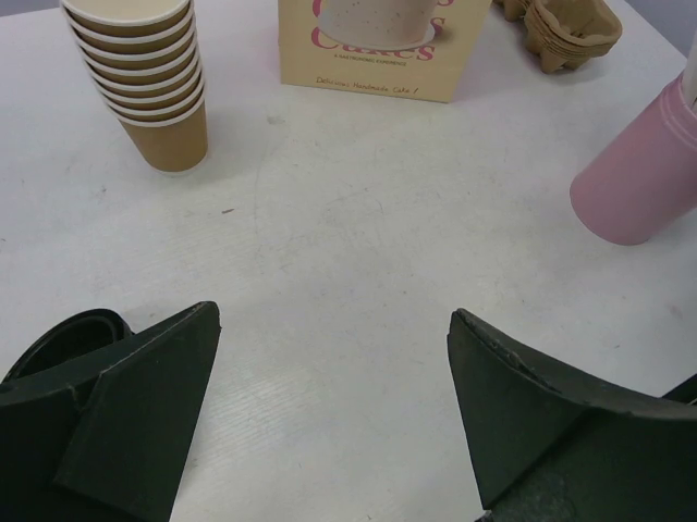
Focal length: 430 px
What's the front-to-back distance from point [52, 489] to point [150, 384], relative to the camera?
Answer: approx. 3.1 cm
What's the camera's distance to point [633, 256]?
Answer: approx. 46.8 cm
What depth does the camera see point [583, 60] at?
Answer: approx. 55.1 cm
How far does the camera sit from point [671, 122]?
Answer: approx. 35.9 cm
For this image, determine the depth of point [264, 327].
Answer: approx. 38.7 cm
